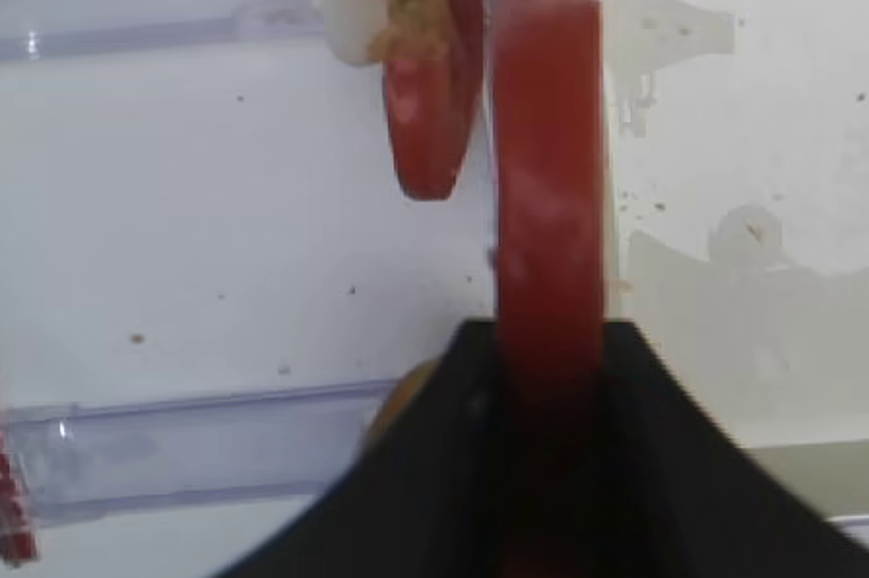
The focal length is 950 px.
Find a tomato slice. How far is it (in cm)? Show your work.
Position in the image: (547, 32)
Endpoints: (497, 324), (602, 323)
Size in the image = √((602 - 497)² + (324 - 323)²) = 105 px
True size ≈ 1.2 cm
Depth = focal length · true size / size in the image = 950 · 1.2 / 105 = 10.9 cm
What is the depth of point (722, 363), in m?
0.274
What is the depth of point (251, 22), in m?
0.250
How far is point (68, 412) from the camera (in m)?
0.284
